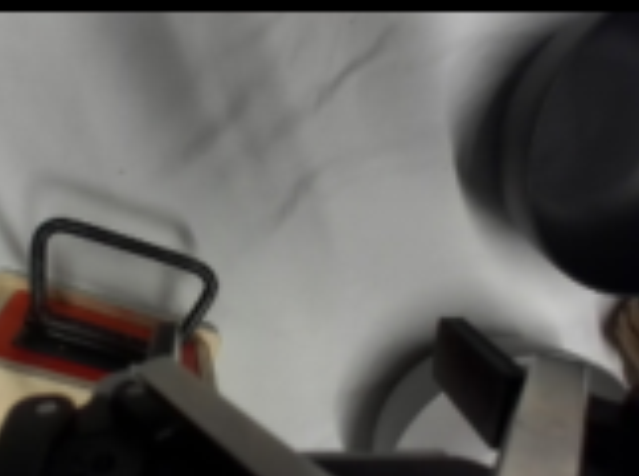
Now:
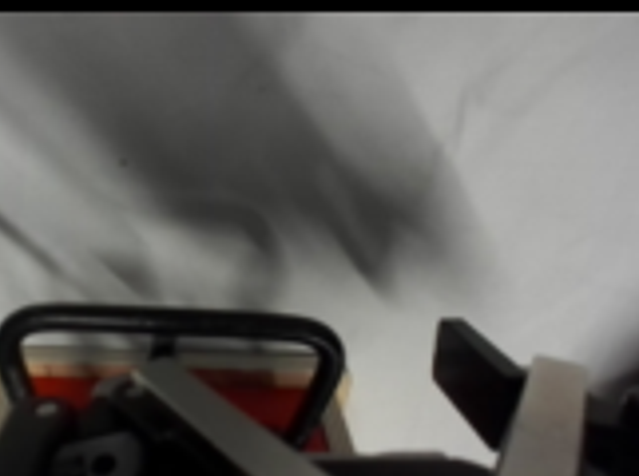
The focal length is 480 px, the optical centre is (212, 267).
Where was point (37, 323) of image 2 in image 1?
[60, 227]
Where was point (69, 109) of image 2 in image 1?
[101, 137]
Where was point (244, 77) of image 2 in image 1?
[192, 146]
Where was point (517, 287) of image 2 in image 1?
[319, 301]
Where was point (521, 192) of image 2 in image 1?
[321, 242]
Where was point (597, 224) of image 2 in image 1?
[359, 271]
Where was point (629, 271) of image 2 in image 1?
[377, 305]
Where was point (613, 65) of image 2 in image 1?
[362, 187]
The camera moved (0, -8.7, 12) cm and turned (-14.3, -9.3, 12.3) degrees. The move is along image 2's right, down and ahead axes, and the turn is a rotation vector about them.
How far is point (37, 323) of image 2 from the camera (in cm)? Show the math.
Match in image 1: (60, 227)
Lens distortion: small
With the camera's turn undone = (60, 227) rotated by (14.3, 9.3, -12.3) degrees = (119, 132)
Parallax in y = 132 - 323 = -191 px
Pixels from centre = 132 - 267 = -135 px
Depth = (focal length * move down - pixels from centre * move ahead) / parallax = (480 * (-8.7) - (-135) * 12) / (-191) = (-4176 - (-1620)) / (-191) = -2556 / (-191) = 13.4 cm
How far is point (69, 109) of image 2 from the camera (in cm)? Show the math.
Match in image 1: (101, 137)
Lens distortion: small
With the camera's turn undone = (101, 137) rotated by (14.3, 9.3, -12.3) degrees = (134, 25)
Parallax in y = 25 - 109 = -84 px
Pixels from centre = 25 - 267 = -242 px
Depth = (focal length * move down - pixels from centre * move ahead) / parallax = (480 * (-8.7) - (-242) * 12) / (-84) = (-4176 - (-2904)) / (-84) = -1272 / (-84) = 15.1 cm
